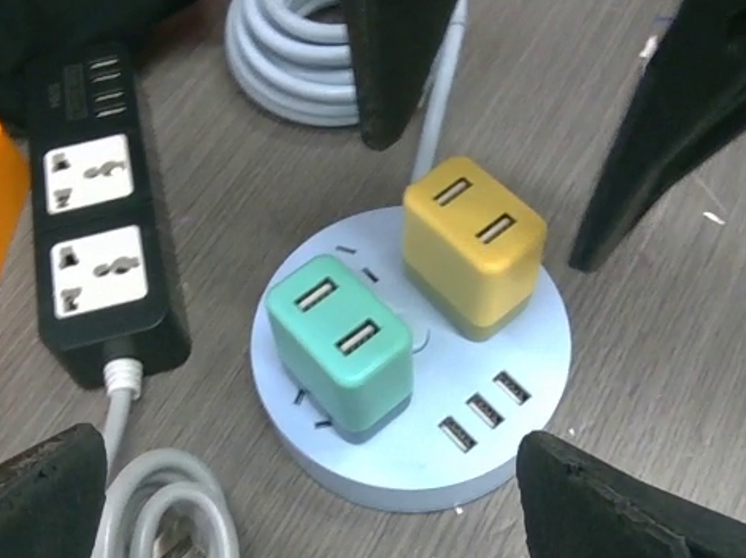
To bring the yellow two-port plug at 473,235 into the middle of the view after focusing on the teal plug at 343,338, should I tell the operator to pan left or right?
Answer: Right
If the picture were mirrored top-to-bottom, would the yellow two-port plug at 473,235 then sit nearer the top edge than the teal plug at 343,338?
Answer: No
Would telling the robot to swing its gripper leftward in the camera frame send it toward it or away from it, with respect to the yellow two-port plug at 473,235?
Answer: Away from it
